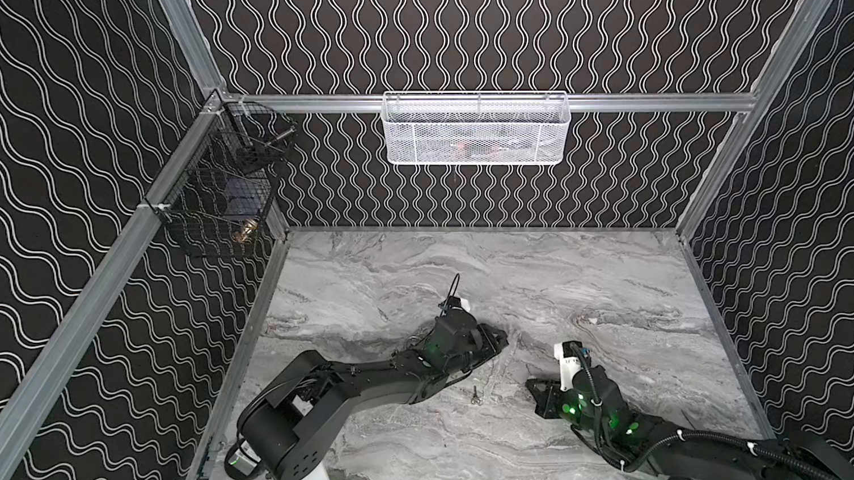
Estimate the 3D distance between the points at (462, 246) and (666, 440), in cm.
73.0
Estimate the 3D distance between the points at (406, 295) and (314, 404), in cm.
57.7
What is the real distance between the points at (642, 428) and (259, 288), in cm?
99.3
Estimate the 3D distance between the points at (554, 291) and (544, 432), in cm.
37.1
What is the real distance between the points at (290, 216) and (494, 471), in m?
0.894
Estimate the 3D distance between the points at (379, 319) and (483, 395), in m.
0.319
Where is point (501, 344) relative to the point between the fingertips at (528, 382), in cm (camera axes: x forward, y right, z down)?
-2.0, -5.6, -8.1
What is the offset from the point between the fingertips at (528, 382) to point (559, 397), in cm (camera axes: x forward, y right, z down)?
-9.9, 4.2, 0.3
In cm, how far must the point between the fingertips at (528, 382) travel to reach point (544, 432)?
10.9
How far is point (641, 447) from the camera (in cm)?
61.8
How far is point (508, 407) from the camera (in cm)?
90.4
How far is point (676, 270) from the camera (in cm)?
114.2
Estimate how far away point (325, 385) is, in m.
0.518
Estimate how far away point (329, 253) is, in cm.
117.7
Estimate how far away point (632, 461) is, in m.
0.634
